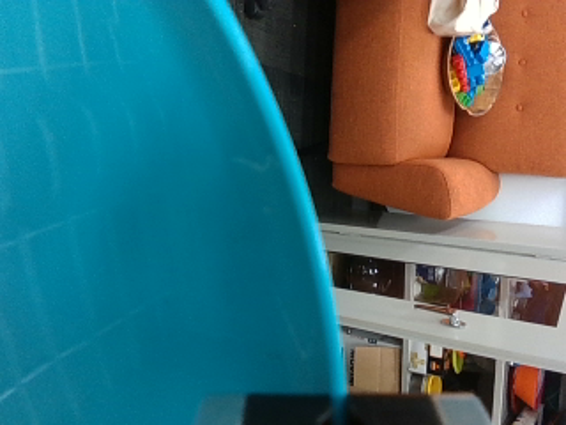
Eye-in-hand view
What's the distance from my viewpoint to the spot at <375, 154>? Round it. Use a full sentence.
The camera is separated from the spot at <375, 154> by 6 feet.
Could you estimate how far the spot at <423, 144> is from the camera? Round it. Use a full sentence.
The camera sees the spot at <423, 144> at a depth of 6 feet.
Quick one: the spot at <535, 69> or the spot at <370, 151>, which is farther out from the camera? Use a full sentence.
Ranking the spot at <370, 151> and the spot at <535, 69> by depth, the farther comes out as the spot at <535, 69>.
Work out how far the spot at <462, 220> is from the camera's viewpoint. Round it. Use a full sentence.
The spot at <462, 220> has a depth from the camera of 7 feet.
